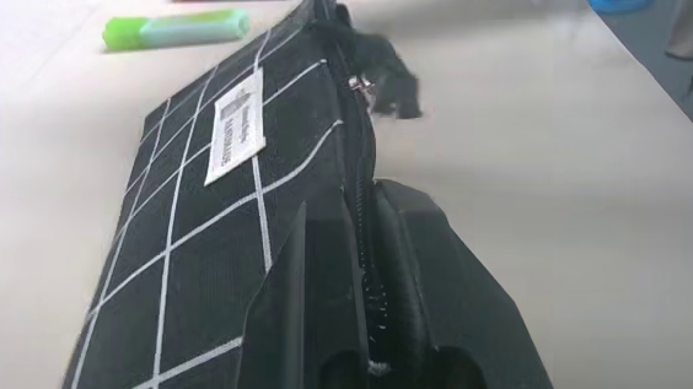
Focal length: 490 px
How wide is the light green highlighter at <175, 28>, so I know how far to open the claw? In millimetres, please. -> 24 millimetres
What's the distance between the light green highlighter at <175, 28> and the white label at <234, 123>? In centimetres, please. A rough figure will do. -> 24 centimetres
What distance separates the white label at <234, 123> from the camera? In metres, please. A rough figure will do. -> 0.18 metres
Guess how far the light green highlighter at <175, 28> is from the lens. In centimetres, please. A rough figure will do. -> 39 centimetres
